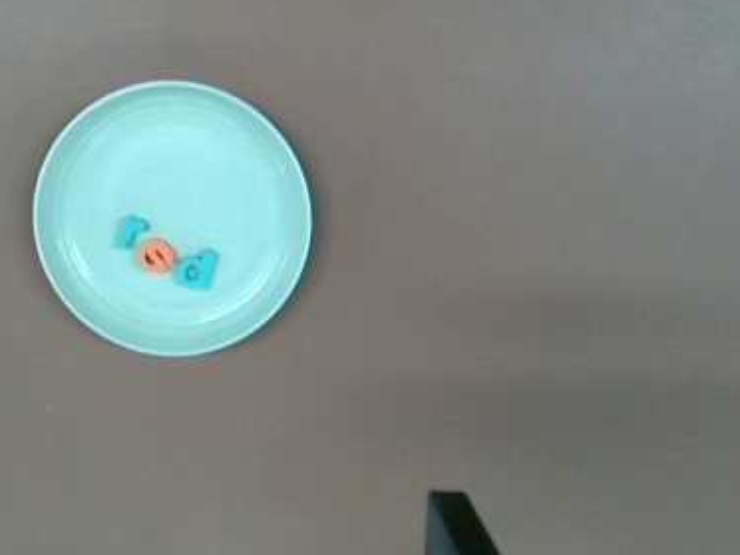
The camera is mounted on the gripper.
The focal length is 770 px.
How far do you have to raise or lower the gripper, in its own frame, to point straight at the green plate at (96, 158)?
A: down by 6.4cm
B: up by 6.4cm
B
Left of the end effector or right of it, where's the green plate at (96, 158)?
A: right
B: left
B
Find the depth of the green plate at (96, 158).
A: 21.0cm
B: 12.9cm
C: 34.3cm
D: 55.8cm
D
